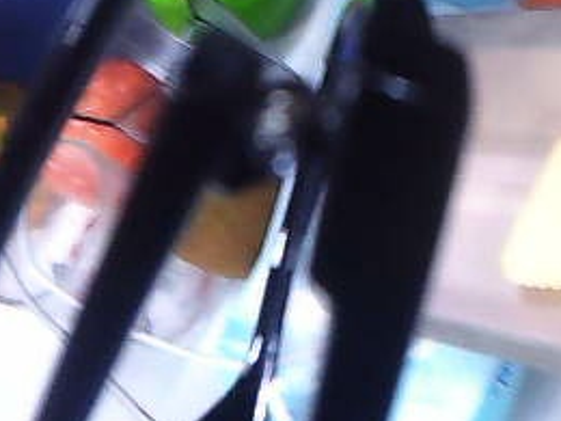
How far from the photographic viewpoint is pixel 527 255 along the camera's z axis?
11.54 inches

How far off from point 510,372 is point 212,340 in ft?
0.554

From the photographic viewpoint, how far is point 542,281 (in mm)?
292

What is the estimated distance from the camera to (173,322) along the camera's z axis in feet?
1.560

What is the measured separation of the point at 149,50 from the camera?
1.684 feet

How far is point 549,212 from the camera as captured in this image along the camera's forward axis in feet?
0.948

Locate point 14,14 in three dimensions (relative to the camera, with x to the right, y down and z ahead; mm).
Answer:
(-155, -114, 570)

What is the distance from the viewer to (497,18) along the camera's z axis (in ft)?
0.946

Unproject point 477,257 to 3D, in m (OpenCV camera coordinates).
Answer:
(0.070, 0.017, 0.345)

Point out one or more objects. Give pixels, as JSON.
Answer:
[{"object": "glasses", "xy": [167, 290]}]

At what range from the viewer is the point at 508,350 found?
299 mm

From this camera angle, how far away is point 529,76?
0.290 metres
